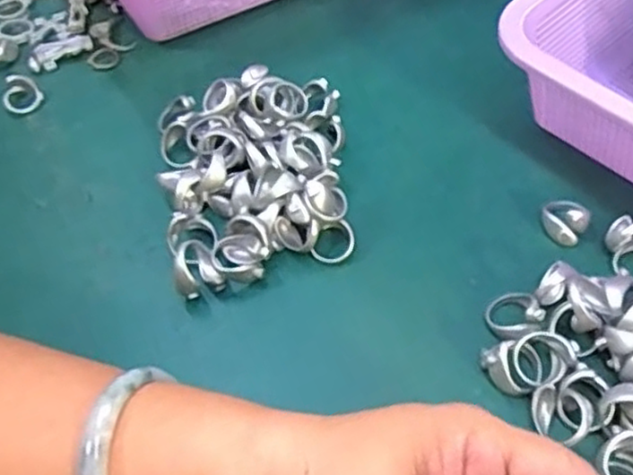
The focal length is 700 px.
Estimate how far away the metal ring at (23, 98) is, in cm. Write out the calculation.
Edges: (19, 74), (19, 117)
Real size ≈ 2.7 cm
Size in the image = 117 - 74 = 43 px
Depth = focal length · real size / size in the image = 700 · 2.7 / 43 = 44.0 cm
